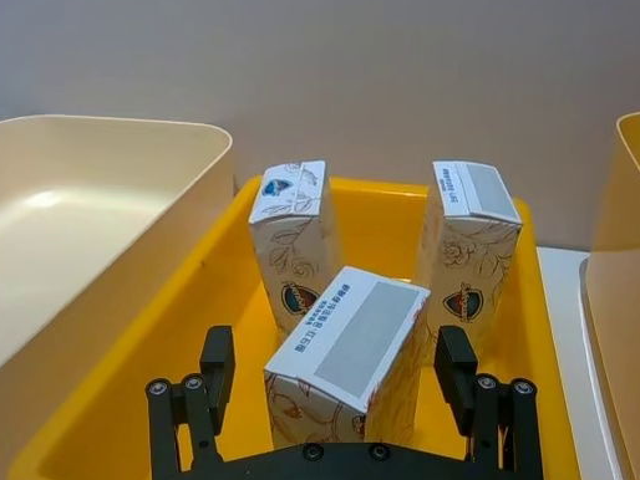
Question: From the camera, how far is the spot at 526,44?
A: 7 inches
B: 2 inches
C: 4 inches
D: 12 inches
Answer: D: 12 inches

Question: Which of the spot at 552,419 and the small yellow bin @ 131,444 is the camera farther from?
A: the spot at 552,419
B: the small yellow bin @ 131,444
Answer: B: the small yellow bin @ 131,444

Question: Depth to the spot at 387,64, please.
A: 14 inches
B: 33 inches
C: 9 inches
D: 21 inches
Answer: A: 14 inches

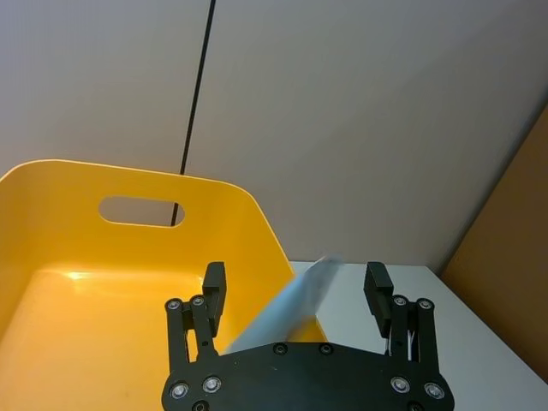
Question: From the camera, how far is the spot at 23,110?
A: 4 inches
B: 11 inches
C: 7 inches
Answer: B: 11 inches

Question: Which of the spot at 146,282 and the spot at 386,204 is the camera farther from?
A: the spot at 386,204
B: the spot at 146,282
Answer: A: the spot at 386,204

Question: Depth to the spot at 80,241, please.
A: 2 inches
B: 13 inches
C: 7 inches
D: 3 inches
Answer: B: 13 inches

